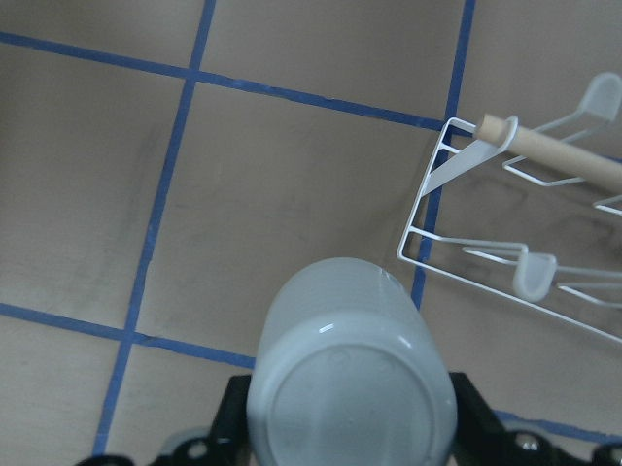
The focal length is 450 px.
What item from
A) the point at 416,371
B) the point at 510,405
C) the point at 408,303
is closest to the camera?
the point at 416,371

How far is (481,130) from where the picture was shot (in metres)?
0.230

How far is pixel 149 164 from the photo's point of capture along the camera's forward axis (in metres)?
0.405

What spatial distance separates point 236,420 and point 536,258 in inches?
7.69

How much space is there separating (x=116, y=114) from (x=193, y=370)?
240mm

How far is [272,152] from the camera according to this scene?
0.406 meters

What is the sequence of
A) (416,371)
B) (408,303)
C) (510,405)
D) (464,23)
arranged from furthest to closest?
(464,23), (510,405), (408,303), (416,371)

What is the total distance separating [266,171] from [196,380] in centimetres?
19.2

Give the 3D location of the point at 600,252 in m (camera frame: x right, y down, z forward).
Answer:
(0.255, 0.018, 0.399)

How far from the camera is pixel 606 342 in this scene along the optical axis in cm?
39.4

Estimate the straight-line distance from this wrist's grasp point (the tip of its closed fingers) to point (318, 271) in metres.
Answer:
0.049

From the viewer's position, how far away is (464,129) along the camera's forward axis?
406 mm

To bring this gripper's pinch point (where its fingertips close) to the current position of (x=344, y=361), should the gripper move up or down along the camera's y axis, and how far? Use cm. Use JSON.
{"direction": "up", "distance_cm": 2.0}

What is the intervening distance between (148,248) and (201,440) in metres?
0.313

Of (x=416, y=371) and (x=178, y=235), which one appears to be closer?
(x=416, y=371)

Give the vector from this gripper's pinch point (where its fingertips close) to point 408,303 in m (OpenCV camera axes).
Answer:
(0.025, -0.031, 0.013)

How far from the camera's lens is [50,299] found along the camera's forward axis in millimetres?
395

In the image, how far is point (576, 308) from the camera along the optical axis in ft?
1.298

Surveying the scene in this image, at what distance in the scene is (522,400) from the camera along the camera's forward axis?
39.0 cm

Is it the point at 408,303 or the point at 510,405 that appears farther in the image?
the point at 510,405

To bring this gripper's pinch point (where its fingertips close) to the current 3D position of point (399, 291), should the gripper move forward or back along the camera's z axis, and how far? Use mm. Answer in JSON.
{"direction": "forward", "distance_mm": 21}

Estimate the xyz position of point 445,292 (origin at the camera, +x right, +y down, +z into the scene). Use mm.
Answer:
(116, 52, 396)

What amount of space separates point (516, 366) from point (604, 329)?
8.4 cm

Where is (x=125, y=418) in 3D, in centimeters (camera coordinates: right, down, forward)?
(-16.0, 16.0, 38.7)

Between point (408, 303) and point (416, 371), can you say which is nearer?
point (416, 371)

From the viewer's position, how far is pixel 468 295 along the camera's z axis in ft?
1.300

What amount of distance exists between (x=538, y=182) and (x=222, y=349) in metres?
0.317
